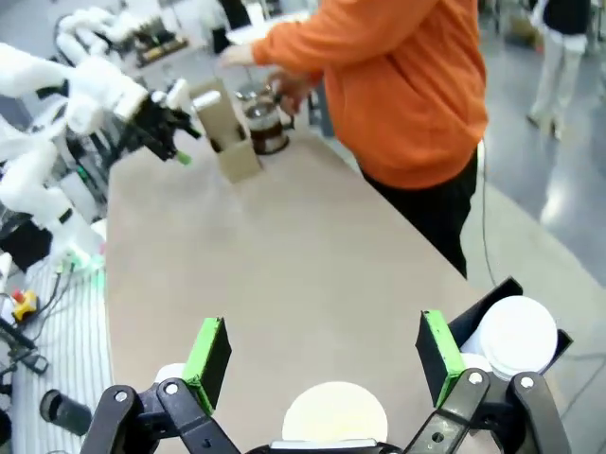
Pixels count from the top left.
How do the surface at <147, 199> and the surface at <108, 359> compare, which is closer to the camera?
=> The surface at <108, 359> is nearer the lens.
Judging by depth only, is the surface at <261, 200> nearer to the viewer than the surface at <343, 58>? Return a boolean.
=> false
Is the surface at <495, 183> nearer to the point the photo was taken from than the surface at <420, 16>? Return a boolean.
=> false
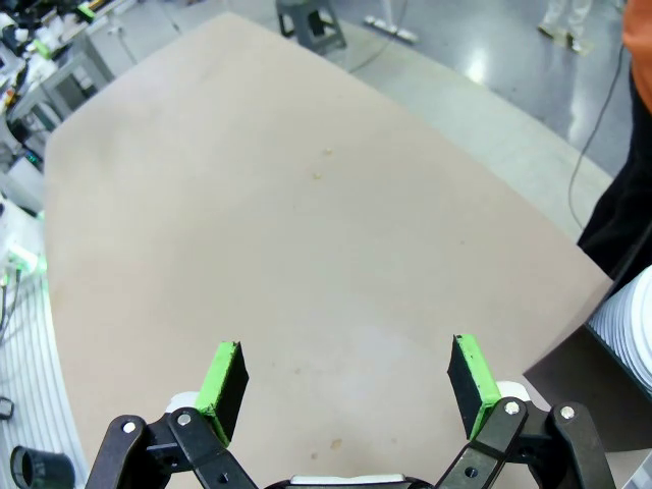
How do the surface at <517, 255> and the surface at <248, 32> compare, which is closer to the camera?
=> The surface at <517, 255> is nearer the lens.
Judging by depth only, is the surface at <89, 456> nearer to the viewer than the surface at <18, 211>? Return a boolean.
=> true
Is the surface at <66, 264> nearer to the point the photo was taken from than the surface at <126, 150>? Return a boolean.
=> true
